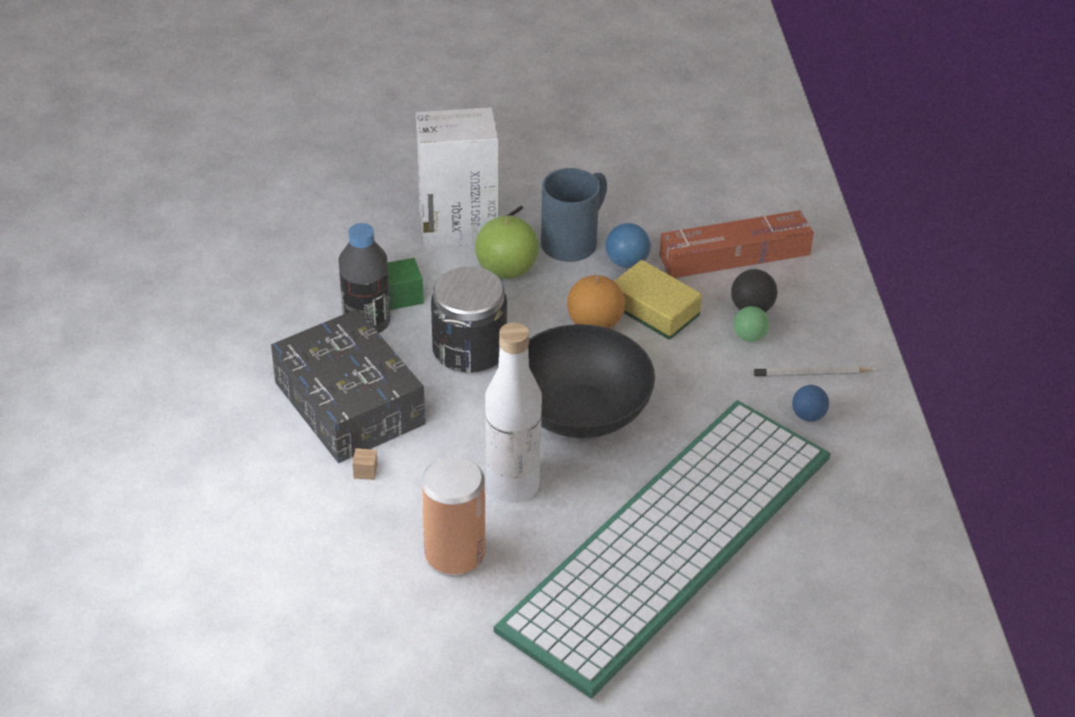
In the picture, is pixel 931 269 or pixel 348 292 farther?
pixel 931 269

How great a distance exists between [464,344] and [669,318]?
0.253m

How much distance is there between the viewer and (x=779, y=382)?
2235mm

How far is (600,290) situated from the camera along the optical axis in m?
2.252

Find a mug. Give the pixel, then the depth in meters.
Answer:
(571, 213), 2.329 meters

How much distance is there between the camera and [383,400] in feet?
6.931

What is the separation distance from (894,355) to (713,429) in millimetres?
270

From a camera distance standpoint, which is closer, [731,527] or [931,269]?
[731,527]

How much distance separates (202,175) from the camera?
8.192 ft

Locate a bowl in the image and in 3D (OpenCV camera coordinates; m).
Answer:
(589, 379), at (0.062, 0.025, 2.225)

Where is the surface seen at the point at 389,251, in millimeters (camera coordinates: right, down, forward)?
(-188, -136, 2393)

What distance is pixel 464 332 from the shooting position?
2185 millimetres

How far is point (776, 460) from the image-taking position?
2.121m

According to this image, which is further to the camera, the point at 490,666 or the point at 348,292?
the point at 348,292

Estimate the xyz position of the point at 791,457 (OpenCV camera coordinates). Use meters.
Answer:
(0.286, 0.112, 2.128)

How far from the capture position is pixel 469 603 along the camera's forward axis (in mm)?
1990

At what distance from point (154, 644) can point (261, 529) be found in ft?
0.599

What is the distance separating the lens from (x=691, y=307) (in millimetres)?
2286

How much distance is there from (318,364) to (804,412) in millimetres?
559
